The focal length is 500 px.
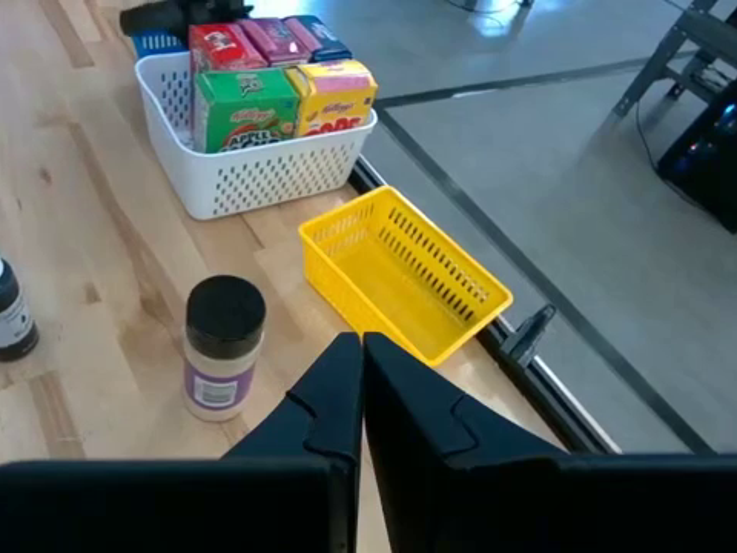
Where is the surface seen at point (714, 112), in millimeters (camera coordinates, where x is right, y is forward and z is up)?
(1446, 2228, 687)

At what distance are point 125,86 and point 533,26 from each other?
3.303 m

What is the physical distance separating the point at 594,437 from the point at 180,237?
37.7cm

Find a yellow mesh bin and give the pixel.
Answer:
[412,284]

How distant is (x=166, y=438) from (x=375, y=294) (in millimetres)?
209

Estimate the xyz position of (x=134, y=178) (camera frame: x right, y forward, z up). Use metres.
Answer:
(-0.222, 0.456, 0.092)

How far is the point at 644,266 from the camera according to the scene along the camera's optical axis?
2.004m

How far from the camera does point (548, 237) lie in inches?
77.15

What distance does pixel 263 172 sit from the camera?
0.426m

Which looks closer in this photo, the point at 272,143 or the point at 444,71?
the point at 272,143

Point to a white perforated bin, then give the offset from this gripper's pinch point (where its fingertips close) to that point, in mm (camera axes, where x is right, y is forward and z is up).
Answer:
[258, 175], offset (-96, 316, 105)

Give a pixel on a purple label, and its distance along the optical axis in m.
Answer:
[217, 387], 0.305 m

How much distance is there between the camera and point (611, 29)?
353.5 cm

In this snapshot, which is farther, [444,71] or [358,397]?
[444,71]

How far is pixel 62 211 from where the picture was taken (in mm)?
411

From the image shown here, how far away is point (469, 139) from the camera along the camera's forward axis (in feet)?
7.369

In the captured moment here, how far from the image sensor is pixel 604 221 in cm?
212.0

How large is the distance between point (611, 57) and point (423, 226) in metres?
3.418

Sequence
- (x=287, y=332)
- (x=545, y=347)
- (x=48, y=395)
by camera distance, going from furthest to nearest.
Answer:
(x=545, y=347) > (x=287, y=332) > (x=48, y=395)

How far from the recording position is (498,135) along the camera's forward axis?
2.327m
